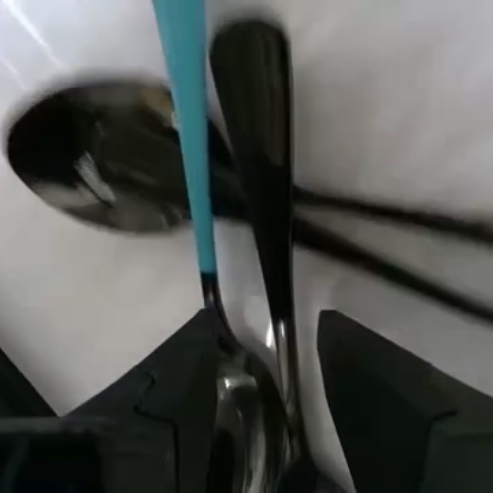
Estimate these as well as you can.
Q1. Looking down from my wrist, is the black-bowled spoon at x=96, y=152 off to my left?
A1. yes

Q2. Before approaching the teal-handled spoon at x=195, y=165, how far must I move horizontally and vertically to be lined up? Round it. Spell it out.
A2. left by two centimetres, up by four centimetres

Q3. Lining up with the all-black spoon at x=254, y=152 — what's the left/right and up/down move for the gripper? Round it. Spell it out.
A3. left by zero centimetres, up by four centimetres

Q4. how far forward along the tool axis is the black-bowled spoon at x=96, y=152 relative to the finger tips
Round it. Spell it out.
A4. two centimetres

